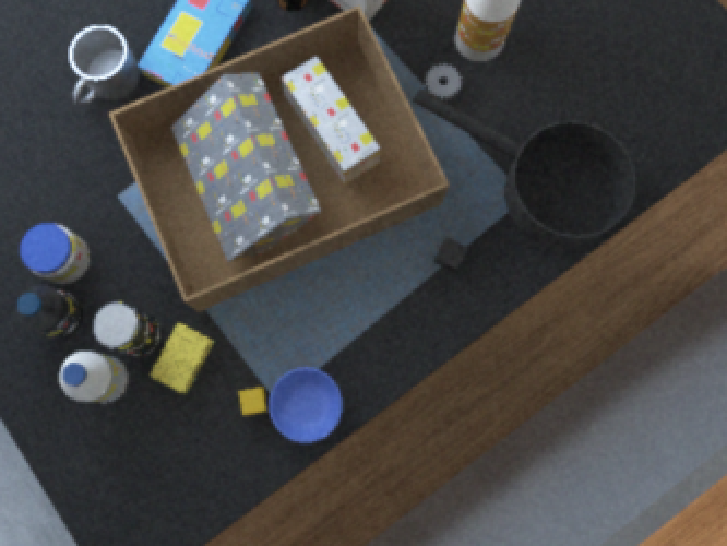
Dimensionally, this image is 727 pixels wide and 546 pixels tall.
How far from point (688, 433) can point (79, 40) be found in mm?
994

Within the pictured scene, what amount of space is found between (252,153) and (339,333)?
300 mm

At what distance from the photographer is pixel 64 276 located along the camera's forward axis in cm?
134.0

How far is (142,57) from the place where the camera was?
1.41 meters

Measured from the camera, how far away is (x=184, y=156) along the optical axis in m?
1.37

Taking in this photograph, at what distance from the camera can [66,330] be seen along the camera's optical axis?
4.419 feet

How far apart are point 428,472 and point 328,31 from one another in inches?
42.81

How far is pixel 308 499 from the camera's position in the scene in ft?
6.81

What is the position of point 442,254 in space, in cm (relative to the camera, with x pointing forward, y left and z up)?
(136.6, -11.3, 2.8)

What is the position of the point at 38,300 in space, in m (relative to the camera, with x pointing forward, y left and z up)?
(1.241, 0.442, -0.038)

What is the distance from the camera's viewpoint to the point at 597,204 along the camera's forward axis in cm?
141.2

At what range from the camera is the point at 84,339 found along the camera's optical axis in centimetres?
138.2

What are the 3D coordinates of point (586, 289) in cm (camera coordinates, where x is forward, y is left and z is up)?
(215.0, -49.9, -3.3)

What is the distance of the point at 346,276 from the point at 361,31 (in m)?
0.37

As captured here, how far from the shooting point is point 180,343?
4.412 feet

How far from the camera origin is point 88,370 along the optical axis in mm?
1233
